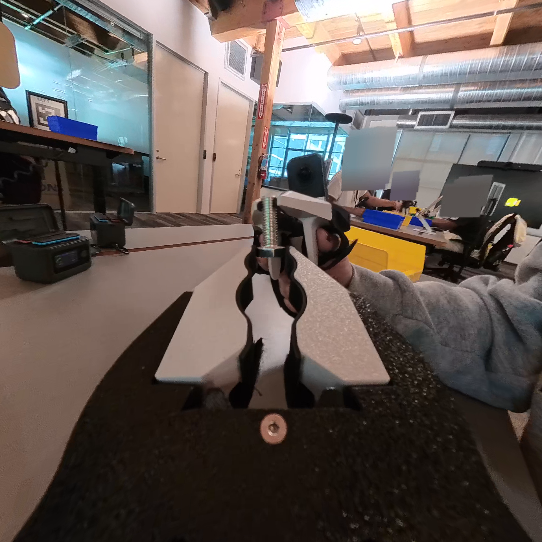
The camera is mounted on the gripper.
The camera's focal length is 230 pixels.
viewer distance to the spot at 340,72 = 14 feet.
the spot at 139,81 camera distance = 11 feet.
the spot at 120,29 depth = 10 feet.
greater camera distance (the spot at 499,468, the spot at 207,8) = The spot at 207,8.
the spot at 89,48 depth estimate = 9 feet.
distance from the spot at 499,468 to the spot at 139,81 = 15 feet.
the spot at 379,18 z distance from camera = 11 feet.
